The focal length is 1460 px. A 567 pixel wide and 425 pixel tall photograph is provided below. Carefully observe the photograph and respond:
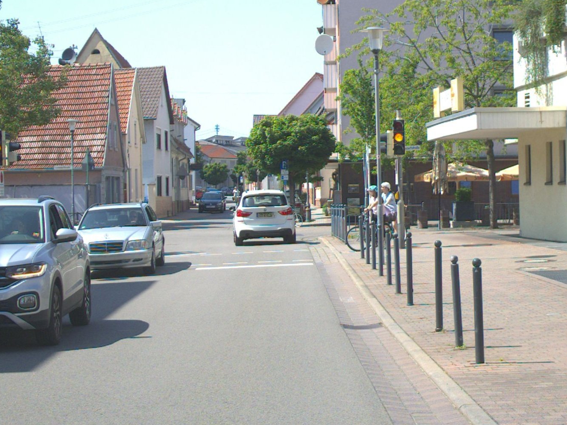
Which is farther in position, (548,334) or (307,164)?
(307,164)

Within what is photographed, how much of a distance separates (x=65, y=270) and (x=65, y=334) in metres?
0.66

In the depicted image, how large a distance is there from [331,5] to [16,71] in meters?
32.6

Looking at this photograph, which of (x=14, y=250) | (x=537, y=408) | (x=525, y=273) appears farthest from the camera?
(x=525, y=273)

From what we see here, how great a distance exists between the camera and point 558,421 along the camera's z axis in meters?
9.73

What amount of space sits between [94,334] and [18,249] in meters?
2.00

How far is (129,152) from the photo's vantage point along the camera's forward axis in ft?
228

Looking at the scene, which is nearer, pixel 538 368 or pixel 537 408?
pixel 537 408

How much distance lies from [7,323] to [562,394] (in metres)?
6.21

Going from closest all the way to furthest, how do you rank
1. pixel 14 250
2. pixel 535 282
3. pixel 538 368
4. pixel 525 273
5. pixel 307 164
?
1. pixel 538 368
2. pixel 14 250
3. pixel 535 282
4. pixel 525 273
5. pixel 307 164

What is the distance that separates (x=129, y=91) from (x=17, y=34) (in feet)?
99.0

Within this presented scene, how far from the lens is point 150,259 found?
29.2 meters

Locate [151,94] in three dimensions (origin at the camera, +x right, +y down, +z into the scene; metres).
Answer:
(-6.89, -6.14, 76.51)

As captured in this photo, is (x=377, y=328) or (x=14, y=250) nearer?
(x=14, y=250)

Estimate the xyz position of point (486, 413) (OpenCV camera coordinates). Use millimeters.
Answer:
(1413, 1393, 10207)

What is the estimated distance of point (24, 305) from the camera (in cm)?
1472

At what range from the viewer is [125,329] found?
685 inches

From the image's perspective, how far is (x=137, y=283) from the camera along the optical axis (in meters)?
27.2

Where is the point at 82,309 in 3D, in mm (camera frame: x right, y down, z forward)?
(-2246, 1078, 16406)

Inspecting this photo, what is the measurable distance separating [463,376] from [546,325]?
486 centimetres

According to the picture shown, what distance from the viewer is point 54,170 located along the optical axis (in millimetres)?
65643

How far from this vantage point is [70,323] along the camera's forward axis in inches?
605

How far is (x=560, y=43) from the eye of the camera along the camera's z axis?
34.6 m
